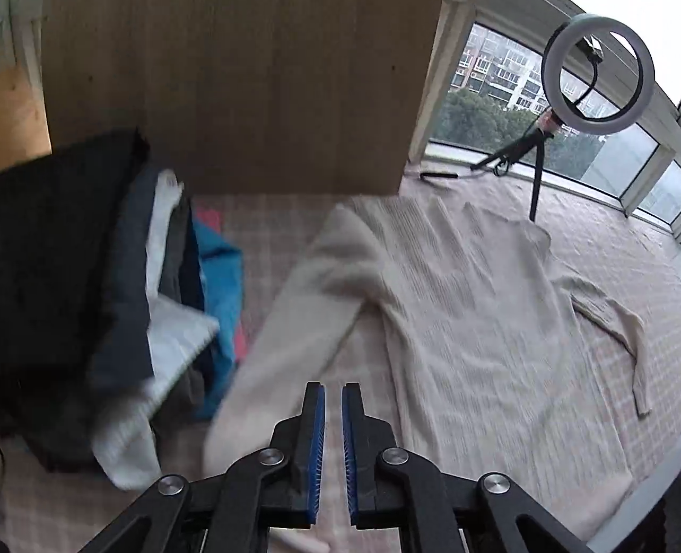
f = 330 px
The spot at pixel 579,332 sits 17 inches from the camera.
In the depth comparison of the spot at pixel 265,43 and the spot at pixel 200,425, the closer one is the spot at pixel 200,425.
The camera's distance to the spot at pixel 461,165 comes out to 25 inches.
Comparing the spot at pixel 339,252 with the spot at pixel 375,389, the object at greater depth is the spot at pixel 339,252.
Along the camera's viewing axis, the spot at pixel 389,407 is 12 inches out.
The segment joining the spot at pixel 339,252 and the spot at pixel 579,332 has a length of 16 inches.
